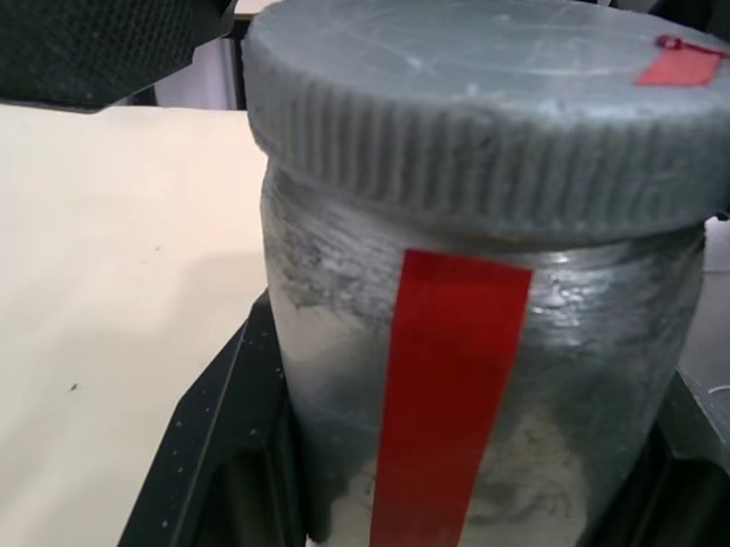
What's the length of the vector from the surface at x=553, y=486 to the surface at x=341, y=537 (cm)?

About 2.6 centimetres apart.

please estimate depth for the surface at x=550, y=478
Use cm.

The surface at x=550, y=478 sits about 5.7 centimetres away.

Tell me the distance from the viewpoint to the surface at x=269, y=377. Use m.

0.065 metres, roughly.

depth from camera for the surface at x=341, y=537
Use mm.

Around 67 millimetres.

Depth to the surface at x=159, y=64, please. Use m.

Maybe 0.066 metres.

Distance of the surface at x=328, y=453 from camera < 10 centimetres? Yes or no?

yes

